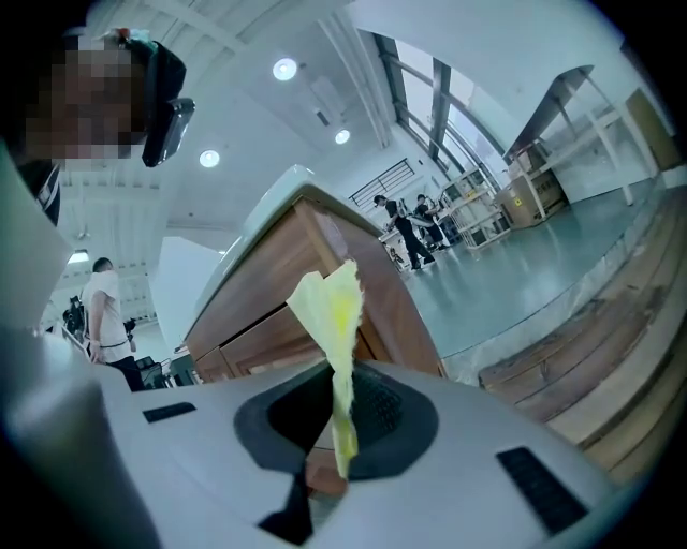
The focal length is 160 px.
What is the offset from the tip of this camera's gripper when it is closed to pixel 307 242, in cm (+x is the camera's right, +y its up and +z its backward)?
(-2.3, 8.2, -2.9)

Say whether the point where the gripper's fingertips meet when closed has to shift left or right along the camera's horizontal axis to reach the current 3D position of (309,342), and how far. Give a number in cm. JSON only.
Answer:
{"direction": "left", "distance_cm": 2.5}

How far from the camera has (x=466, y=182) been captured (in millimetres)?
1502

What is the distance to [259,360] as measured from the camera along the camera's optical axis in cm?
19.6

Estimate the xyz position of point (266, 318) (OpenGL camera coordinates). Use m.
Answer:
(-0.085, -0.047, -0.170)

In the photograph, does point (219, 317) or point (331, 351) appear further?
point (219, 317)

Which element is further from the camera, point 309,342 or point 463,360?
point 463,360

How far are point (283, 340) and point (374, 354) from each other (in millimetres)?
98

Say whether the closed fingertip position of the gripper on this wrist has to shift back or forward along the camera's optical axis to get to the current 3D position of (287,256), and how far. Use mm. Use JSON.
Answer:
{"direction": "forward", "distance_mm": 39}

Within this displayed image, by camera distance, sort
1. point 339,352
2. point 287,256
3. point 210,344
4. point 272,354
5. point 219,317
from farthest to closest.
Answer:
point 210,344, point 219,317, point 272,354, point 287,256, point 339,352

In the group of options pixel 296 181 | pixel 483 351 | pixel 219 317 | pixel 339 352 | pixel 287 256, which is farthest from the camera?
pixel 483 351

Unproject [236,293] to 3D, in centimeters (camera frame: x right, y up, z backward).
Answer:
(-13.8, -2.1, -18.9)

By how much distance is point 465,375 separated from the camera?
413mm

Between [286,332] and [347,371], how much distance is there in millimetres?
97

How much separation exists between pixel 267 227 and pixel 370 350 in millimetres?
146

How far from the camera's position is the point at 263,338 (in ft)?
0.58

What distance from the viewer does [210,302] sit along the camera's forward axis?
229 mm

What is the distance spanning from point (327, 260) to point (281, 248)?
0.05 metres

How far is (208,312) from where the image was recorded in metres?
0.24

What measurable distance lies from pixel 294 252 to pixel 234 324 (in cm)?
15.7

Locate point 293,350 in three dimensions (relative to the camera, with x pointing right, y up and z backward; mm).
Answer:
(-53, -79, -163)

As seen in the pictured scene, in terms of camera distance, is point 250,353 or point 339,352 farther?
point 250,353

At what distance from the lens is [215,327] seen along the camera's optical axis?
9.35 inches

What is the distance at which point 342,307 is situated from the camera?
0.09 m

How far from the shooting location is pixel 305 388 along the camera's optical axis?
6.9cm

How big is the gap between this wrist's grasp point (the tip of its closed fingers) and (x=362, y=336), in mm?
30

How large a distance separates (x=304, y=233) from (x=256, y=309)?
4.35 inches
